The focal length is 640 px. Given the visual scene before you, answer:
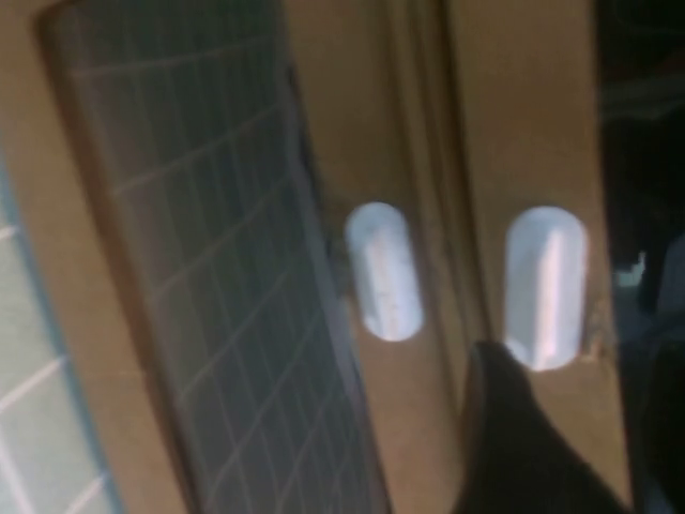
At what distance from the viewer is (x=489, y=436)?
78mm

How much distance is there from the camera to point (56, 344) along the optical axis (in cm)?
23.2

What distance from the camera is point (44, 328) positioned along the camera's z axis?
228mm

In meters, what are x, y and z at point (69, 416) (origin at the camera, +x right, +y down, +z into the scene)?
(-0.095, 0.054, 0.234)

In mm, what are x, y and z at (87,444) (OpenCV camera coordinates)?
(-90, 66, 239)

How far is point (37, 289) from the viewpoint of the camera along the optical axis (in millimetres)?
227

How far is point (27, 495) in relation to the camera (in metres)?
0.215

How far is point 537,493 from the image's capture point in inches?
2.44

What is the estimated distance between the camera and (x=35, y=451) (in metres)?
0.220

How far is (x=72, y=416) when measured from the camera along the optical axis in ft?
0.770

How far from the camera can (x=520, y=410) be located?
8.5 centimetres

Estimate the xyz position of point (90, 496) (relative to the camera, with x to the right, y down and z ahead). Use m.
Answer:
(-0.088, 0.084, 0.237)
